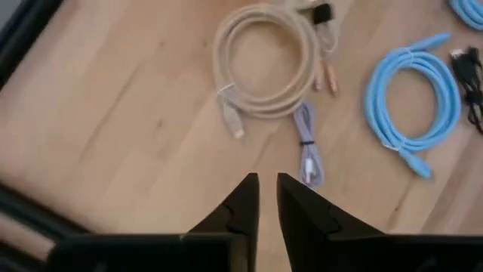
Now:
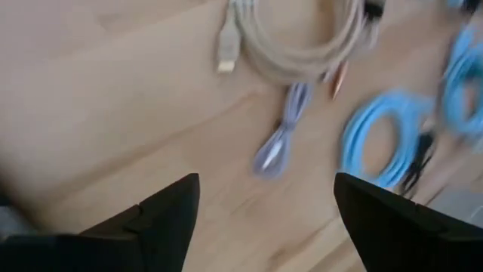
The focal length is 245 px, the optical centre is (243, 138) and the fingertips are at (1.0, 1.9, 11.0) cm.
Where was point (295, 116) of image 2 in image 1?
[309, 133]
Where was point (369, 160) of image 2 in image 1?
[410, 122]
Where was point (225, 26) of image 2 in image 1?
[224, 110]
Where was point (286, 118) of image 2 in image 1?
[303, 138]
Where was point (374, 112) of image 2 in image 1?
[381, 81]
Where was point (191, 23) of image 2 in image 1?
[203, 123]
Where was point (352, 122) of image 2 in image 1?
[365, 100]
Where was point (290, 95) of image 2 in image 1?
[297, 121]
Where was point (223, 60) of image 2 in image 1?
[235, 131]
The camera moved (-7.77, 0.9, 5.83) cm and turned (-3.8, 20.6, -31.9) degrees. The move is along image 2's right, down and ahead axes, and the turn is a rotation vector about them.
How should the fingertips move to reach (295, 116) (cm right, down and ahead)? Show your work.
Same point in image 1: (309, 133)
Lens distortion: small
Without the rotation = (309, 133) rotated by (3.8, -20.6, 31.9) degrees = (221, 129)
Shift in x = 221 - 295 = -74 px
Pixels from centre = 221 - 243 = -22 px
Depth = (focal length * move right - pixels from centre * move ahead) / shift = (245 * (-7.77) - (-22) * 5.83) / (-74) = (-1903.65 - (-128.26)) / (-74) = -1775.39 / (-74) = 24.0 cm
Right of the camera = (x - centre x) * depth / focal length = (295 - 243) * 24.0 / 245 = 5.1 cm
Down from the camera = (y - centre y) * depth / focal length = (116 - 138) * 24.0 / 245 = -2.2 cm
Offset = (right, down, depth) - fingertips = (5.1, -2.2, 24.0) - (1.0, 1.9, 11.0) = (4.1, -4.1, 13.0) cm
Between the fingers? no
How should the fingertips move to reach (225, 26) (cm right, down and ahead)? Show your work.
Same point in image 1: (224, 110)
Lens distortion: small
Without the rotation = (224, 110) rotated by (3.8, -20.6, 31.9) degrees = (158, 59)
Shift in x = 158 - 225 = -67 px
Pixels from centre = 158 - 243 = -85 px
Depth = (focal length * move right - pixels from centre * move ahead) / shift = (245 * (-7.77) - (-85) * 5.83) / (-67) = (-1903.65 - (-495.55)) / (-67) = -1408.1 / (-67) = 21.0 cm
Right of the camera = (x - centre x) * depth / focal length = (225 - 243) * 21.0 / 245 = -1.5 cm
Down from the camera = (y - centre y) * depth / focal length = (26 - 138) * 21.0 / 245 = -9.6 cm
Offset = (right, down, depth) - fingertips = (-1.5, -9.6, 21.0) - (1.0, 1.9, 11.0) = (-2.5, -11.5, 10.0) cm
Between the fingers? no
